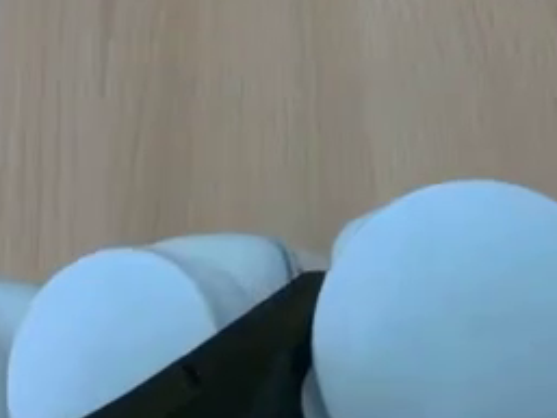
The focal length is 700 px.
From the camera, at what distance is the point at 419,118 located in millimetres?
187

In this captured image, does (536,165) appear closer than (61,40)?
Yes

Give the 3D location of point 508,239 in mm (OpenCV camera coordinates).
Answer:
(28, 4, 82)

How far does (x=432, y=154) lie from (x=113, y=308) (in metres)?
0.099

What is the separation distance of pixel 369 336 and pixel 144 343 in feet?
0.144

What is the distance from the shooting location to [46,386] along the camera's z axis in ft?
0.386

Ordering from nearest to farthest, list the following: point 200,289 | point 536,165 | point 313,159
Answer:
point 200,289, point 536,165, point 313,159

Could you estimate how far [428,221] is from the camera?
85 mm

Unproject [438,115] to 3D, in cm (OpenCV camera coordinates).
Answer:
(4.3, -2.5, 18.5)

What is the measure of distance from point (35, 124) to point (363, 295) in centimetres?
18.2

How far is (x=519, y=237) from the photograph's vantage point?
8.2cm

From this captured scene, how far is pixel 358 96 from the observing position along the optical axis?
0.643ft

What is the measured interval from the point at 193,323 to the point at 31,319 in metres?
0.029

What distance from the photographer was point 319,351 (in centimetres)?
8.4

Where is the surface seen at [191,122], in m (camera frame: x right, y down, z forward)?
(-0.025, -0.026, 0.216)

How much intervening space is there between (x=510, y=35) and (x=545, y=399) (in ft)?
0.421

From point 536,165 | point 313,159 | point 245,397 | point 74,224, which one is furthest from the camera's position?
point 74,224

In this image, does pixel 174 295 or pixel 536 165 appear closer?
pixel 174 295

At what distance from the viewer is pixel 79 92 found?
0.235m

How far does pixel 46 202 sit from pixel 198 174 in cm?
5.2

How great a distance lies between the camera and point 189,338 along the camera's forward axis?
0.111 metres

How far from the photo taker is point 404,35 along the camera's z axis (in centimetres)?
19.4

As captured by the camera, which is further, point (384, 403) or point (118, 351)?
point (118, 351)
